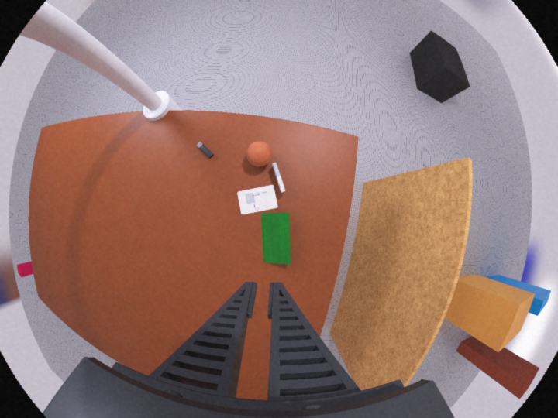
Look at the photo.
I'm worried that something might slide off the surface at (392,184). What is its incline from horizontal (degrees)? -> 90
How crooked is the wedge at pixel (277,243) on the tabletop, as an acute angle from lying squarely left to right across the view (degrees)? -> 88
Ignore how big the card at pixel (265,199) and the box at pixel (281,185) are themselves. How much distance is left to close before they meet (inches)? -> 0.4
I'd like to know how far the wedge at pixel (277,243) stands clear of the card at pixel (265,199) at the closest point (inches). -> 0.2
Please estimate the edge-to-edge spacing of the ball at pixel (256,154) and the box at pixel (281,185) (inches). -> 0.3
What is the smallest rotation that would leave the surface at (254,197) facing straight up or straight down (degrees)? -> 0
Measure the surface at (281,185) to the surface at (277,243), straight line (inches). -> 5.1
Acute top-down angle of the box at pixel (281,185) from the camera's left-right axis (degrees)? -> 72
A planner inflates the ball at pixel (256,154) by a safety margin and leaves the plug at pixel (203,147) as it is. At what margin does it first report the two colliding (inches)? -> 3.4
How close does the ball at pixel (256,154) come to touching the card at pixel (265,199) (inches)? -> 1.9
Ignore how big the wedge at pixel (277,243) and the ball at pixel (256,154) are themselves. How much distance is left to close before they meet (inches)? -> 4.2
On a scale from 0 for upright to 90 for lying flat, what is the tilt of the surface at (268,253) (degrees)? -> 65
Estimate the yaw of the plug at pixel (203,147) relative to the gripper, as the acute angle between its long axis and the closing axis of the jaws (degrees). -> 44
